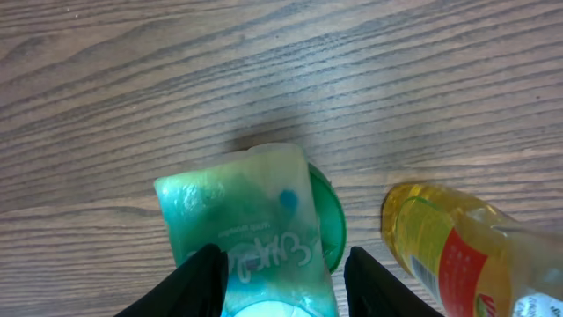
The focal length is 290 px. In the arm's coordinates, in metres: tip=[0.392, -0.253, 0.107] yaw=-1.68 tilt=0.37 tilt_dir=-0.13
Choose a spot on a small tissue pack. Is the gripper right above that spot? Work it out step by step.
Small tissue pack: pixel (242, 207)
Going straight down, the gripper lands at: (279, 260)
Gap right in the picture ≈ -0.012 m
Gap up in the picture ≈ 0.019 m
Picture right, in the arm's axes = (cos(yaw), sin(yaw)) = (cos(-1.68), sin(-1.68)) = (-0.109, -0.994)
Picture up, in the arm's axes = (-sin(yaw), cos(yaw)) = (0.994, -0.109)
Move = gap right × picture right + gap up × picture up = -0.012 × (-0.109, -0.994) + 0.019 × (0.994, -0.109) = (0.020, 0.010) m
Goal = tip + move = (0.392, -0.253) + (0.020, 0.010) = (0.412, -0.243) m
Distance to move = √(0.020² + 0.010²) = 0.022 m
Lined up (within 0.02 m)? 0.022 ≥ 0.02, so no
